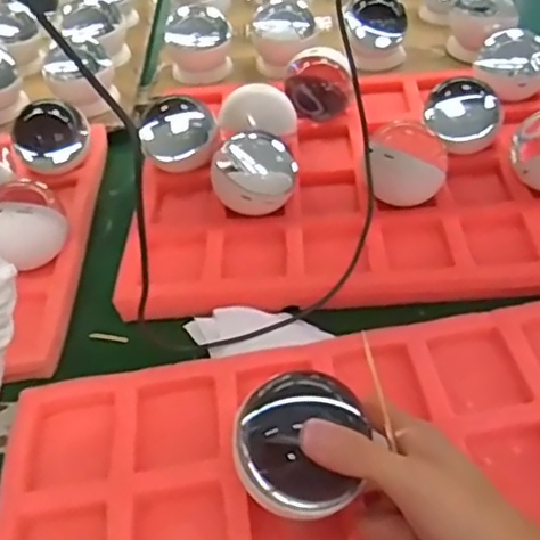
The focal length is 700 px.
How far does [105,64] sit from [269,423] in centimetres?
54.2

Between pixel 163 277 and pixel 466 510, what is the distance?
0.323 meters

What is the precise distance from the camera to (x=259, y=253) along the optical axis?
1.983 ft

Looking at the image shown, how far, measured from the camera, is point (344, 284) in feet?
1.877

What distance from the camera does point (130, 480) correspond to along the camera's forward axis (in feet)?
1.498

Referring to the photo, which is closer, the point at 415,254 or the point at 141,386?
the point at 141,386

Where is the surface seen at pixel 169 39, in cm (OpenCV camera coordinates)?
(-11.6, -26.5, 78.1)

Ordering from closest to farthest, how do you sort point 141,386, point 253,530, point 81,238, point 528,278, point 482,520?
point 482,520 → point 253,530 → point 141,386 → point 528,278 → point 81,238

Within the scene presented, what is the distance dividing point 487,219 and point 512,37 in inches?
9.14

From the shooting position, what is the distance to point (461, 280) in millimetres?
571

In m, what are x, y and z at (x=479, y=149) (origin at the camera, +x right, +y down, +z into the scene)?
(0.202, -0.116, 0.662)

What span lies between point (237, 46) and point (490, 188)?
1.303 feet

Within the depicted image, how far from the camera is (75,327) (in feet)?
1.959

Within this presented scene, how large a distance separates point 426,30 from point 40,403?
697 millimetres

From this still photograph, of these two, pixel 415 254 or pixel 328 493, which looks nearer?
pixel 328 493

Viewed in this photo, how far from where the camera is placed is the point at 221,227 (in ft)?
2.065

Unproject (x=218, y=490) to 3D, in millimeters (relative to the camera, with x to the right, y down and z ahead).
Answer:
(-31, 133, 445)

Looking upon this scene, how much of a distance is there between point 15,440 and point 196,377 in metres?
0.125

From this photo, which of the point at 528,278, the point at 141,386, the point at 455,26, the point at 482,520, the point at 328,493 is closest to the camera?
the point at 482,520

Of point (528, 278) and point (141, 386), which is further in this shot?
point (528, 278)

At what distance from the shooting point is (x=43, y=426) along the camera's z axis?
483 mm

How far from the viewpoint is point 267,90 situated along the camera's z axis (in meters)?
0.667

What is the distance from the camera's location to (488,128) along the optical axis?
2.108ft
